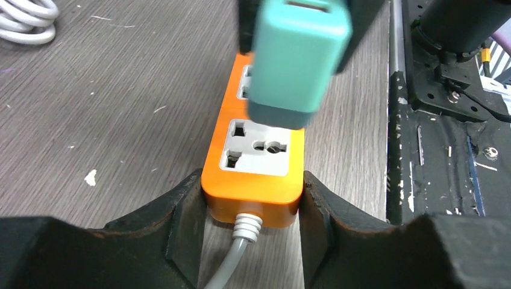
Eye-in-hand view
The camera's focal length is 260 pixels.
Would a stick that only spans the distance from the camera to the teal plug near 302,36 be long enough to touch the orange socket strip near 261,195 from the camera? no
Suppose the lens is sharp at the distance of the teal plug near 302,36. Is the orange socket strip near 261,195 blurry from being in front of the focus or behind the focus? behind the focus
